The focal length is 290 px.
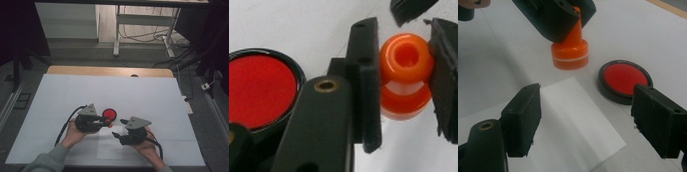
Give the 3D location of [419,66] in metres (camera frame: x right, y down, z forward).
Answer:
(0.027, -0.007, 0.100)

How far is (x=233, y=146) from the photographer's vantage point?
6.2cm

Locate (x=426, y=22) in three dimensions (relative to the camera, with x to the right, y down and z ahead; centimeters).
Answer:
(7.5, -5.8, 25.4)

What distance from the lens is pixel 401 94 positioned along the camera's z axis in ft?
0.350

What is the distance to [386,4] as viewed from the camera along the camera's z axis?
0.880 ft

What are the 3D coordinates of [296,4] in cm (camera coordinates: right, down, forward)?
(-4.0, -7.1, 26.0)

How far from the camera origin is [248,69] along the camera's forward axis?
0.671ft

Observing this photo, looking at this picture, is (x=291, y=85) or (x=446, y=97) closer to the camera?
(x=446, y=97)

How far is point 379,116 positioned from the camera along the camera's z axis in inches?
3.33

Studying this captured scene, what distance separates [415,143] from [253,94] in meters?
0.110

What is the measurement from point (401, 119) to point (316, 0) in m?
0.181

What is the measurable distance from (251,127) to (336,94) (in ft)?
0.398

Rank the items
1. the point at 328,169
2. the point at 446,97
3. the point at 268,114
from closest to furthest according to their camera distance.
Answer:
the point at 328,169 < the point at 446,97 < the point at 268,114

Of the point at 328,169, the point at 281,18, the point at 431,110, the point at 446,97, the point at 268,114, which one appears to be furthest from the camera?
the point at 281,18

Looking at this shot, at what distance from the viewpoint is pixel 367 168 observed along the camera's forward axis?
18.2cm

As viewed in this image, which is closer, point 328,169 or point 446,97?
point 328,169

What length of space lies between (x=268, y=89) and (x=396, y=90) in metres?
0.113

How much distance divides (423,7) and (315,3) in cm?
12.8

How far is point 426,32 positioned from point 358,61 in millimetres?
187

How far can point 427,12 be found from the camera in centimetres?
26.6

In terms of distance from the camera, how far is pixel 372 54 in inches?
3.34

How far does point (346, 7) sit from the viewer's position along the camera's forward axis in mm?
262
